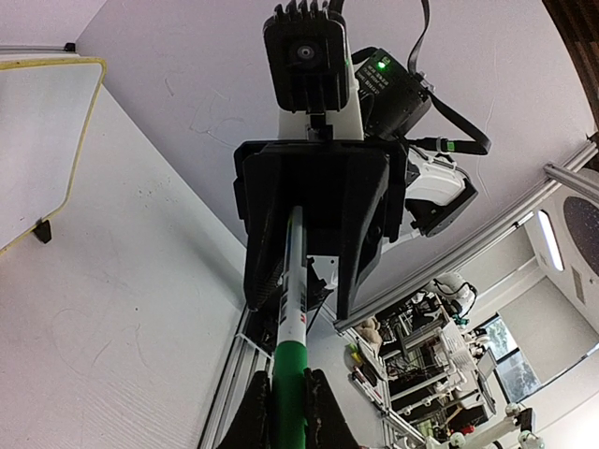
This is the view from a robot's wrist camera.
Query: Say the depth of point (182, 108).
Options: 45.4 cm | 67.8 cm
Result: 67.8 cm
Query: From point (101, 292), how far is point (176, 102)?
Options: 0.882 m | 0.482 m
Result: 0.482 m
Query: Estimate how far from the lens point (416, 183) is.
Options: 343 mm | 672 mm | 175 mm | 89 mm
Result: 343 mm
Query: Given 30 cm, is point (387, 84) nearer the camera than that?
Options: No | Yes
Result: Yes
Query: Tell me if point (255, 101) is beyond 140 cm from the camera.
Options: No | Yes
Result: No
